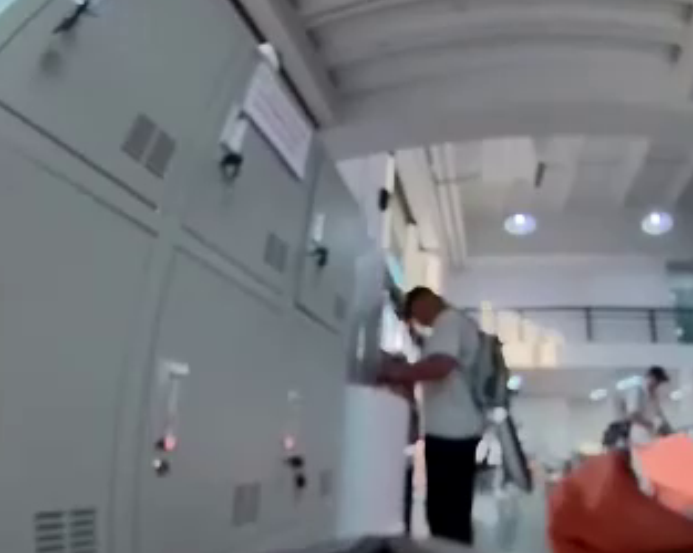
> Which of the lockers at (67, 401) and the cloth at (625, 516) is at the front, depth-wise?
cloth
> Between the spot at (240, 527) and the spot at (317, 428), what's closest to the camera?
spot at (240, 527)
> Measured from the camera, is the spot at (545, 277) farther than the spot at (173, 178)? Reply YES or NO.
YES
